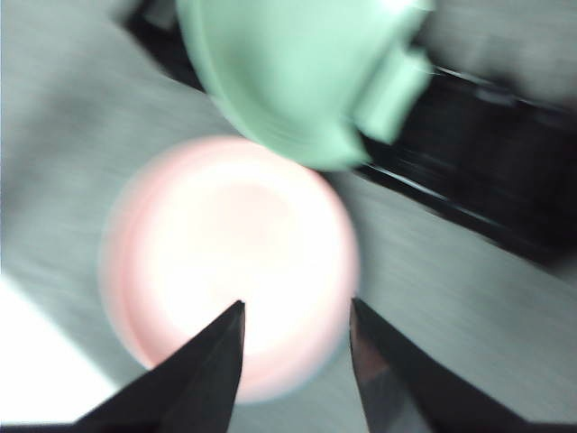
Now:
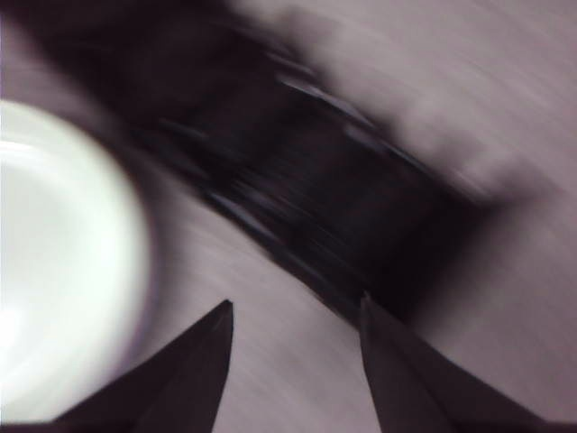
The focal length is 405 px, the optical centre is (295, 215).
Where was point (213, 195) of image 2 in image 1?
[386, 175]
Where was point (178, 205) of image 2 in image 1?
[358, 192]
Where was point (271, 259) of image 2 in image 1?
[442, 218]
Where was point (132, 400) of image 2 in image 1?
on the gripper
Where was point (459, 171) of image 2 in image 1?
out of view
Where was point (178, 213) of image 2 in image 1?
[360, 197]
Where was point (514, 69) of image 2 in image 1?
out of view
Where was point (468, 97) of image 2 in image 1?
out of view
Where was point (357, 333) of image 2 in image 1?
[535, 266]
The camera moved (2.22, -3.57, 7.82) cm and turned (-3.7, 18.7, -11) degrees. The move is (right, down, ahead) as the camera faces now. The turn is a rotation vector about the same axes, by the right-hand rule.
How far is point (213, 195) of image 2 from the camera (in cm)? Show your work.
In image 1: (386, 175)
Lens distortion: small
With the camera's turn undone = (386, 175) rotated by (3.7, -18.7, 11) degrees = (261, 155)
Shift in x = 261 - 213 = 48 px
Pixels from centre = 261 - 295 = -34 px
Depth = (focal length * move right - pixels from centre * move ahead) / shift = (405 * 2.22 - (-34) * 7.82) / 48 = (899.1 - (-265.88)) / 48 = 1164.98 / 48 = 24.3 cm
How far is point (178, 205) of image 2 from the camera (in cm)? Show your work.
In image 1: (358, 192)
Lens distortion: small
With the camera's turn undone = (358, 192) rotated by (3.7, -18.7, 11) degrees = (231, 165)
Shift in x = 231 - 178 = 53 px
Pixels from centre = 231 - 295 = -64 px
Depth = (focal length * move right - pixels from centre * move ahead) / shift = (405 * 2.22 - (-64) * 7.82) / 53 = (899.1 - (-500.48)) / 53 = 1399.58 / 53 = 26.4 cm
